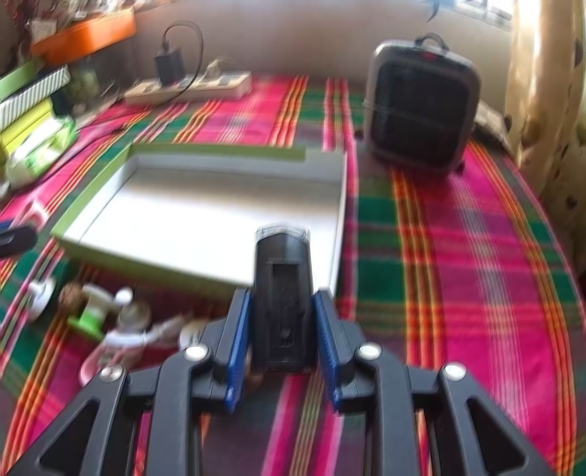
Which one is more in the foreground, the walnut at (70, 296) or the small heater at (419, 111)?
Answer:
That's the walnut.
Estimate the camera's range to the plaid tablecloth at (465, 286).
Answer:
I'd estimate 19.5 cm.
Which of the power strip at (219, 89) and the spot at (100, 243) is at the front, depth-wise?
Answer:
Looks like the spot at (100, 243).
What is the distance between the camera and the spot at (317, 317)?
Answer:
Somewhere near 10.3 cm.
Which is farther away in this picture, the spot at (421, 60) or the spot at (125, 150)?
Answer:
Probably the spot at (125, 150).
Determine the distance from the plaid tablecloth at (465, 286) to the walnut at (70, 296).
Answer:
That's roughly 30.3 cm.
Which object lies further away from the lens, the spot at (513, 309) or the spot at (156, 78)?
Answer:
The farther one is the spot at (156, 78).
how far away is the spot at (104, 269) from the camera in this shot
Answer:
About 19.9 cm.
